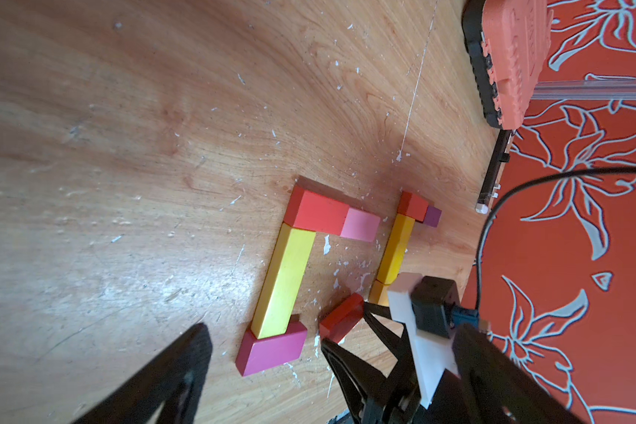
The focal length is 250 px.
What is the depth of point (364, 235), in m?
0.27
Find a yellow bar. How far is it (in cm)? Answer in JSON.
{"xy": [285, 279], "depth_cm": 20.8}
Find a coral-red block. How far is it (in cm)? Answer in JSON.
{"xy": [317, 214], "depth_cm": 21.4}
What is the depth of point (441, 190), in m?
0.42
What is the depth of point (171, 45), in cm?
13.1
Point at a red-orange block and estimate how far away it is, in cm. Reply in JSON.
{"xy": [413, 206], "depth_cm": 33.7}
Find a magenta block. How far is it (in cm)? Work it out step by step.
Location: (273, 348)
Endpoints: (237, 356), (306, 334)
Size in pixels = √((306 − 237)² + (356 − 334)²) = 72 px
Physical size ≈ 6.3 cm
Depth = focal length × physical size / size in pixels = 250 × 6.3 / 72 = 21.9 cm
